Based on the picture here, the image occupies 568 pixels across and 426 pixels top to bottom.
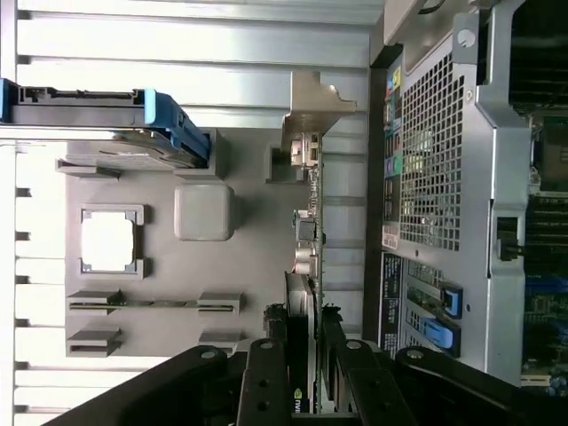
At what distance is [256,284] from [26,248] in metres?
0.218

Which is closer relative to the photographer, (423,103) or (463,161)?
(463,161)

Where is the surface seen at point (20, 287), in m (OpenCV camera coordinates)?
(-0.247, 0.066, 0.325)

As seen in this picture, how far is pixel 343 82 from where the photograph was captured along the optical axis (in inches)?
12.57

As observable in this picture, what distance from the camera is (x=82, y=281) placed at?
31.6cm

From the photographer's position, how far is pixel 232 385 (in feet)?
0.318

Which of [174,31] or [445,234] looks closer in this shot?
[445,234]

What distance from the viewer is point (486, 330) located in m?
0.158

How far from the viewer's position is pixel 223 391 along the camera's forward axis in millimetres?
96

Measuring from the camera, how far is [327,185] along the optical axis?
32.4cm

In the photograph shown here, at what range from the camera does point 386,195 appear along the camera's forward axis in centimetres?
30.1

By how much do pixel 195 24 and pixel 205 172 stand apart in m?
0.147

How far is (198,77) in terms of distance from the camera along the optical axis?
31.9 cm

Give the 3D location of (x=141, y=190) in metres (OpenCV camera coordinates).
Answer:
(-0.129, -0.024, 0.317)

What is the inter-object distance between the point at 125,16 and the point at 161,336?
297 mm

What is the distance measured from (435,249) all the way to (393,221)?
75 mm

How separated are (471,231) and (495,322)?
0.143 ft

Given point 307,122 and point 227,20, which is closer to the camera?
point 307,122

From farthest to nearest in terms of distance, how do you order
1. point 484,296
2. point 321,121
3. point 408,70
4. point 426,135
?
1. point 408,70
2. point 426,135
3. point 484,296
4. point 321,121

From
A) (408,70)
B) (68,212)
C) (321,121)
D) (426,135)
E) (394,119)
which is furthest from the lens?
(68,212)

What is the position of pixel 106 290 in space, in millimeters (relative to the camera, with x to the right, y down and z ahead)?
(-162, 67, 317)

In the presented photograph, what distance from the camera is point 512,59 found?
0.302 meters

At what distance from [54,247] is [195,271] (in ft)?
0.443
